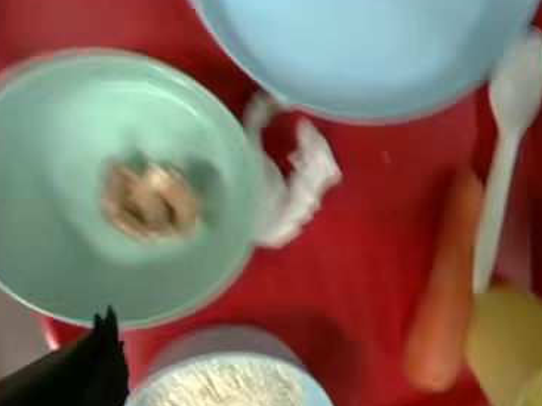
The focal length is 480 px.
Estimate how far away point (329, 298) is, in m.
0.286
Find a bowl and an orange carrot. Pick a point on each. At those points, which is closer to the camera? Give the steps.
Bowl: at (86, 108), depth ~ 20.6 cm
Orange carrot: at (434, 351), depth ~ 27.8 cm
Comparison: 20.6 < 27.8
Closer: bowl
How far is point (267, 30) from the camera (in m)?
0.231
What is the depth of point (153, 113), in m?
0.212
